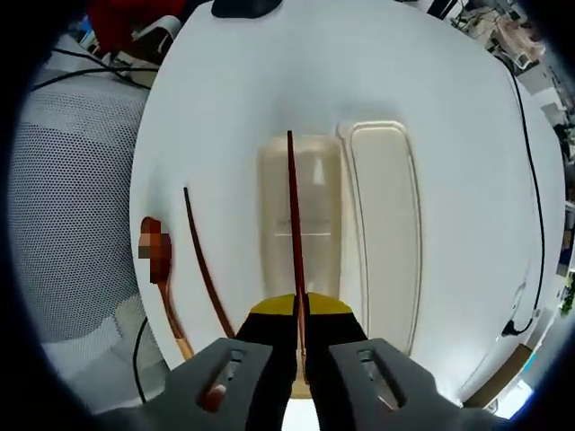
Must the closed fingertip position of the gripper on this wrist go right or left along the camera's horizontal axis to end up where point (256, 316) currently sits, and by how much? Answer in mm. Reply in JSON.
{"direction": "left", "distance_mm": 32}

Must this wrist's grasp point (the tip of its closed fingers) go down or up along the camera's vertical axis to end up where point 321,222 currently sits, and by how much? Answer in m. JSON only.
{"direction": "up", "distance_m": 0.046}

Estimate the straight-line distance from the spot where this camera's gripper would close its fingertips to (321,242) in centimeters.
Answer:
3.3

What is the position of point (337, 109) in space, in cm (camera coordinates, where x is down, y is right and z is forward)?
(-7.7, 3.1, 13.1)

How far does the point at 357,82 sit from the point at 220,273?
19.7 centimetres

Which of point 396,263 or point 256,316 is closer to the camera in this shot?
point 256,316

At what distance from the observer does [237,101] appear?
0.135 metres

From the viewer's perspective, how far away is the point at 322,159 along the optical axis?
12.9 centimetres

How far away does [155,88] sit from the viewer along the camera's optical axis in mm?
139

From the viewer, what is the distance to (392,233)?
0.130 meters

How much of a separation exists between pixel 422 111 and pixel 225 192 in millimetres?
184

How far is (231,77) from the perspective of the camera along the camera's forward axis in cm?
13.4

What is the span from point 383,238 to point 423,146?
0.281 feet

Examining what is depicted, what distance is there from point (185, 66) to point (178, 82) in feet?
0.073

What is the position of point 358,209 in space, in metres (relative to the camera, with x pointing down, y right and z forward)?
(0.000, 0.044, 0.131)

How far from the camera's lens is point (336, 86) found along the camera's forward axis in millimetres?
130

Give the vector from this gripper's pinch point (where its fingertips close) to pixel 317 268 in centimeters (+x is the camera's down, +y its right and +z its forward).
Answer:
(-1.3, 0.3, 0.4)

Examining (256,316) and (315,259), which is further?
(315,259)

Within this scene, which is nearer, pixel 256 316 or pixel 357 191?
pixel 256 316

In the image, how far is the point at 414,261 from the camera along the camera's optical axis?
0.425 ft

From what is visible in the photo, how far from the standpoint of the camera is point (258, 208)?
0.136m

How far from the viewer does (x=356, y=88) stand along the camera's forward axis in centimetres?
12.9

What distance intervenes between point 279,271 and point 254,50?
20.2 cm

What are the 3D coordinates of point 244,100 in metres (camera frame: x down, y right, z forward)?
(-0.091, -0.043, 0.134)

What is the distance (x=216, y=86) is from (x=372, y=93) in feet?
0.450
